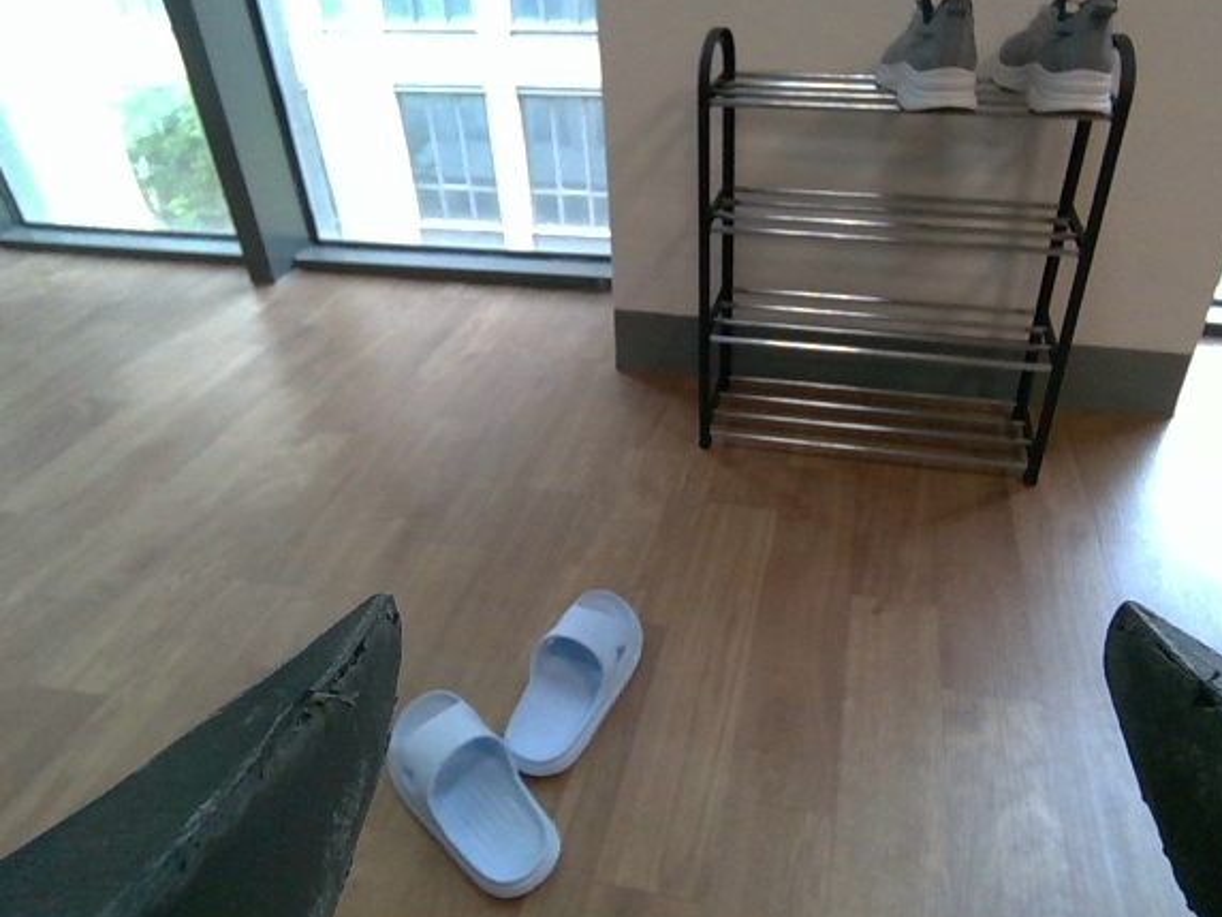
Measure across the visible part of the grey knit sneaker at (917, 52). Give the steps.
Physical size ≈ 10.1 cm
Opposite edges: (885, 52), (975, 52)
Apparent size = 975 - 885 = 90 px
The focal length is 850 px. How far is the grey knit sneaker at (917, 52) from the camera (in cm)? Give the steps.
Distance = focal length × physical size / apparent size = 850 × 10.1 / 90 = 95.4 cm
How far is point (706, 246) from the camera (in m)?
1.106
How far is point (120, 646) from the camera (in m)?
0.865
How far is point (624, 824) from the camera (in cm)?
70.0
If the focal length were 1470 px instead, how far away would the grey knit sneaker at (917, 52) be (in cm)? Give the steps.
Distance = focal length × physical size / apparent size = 1470 × 10.1 / 90 = 165.0 cm
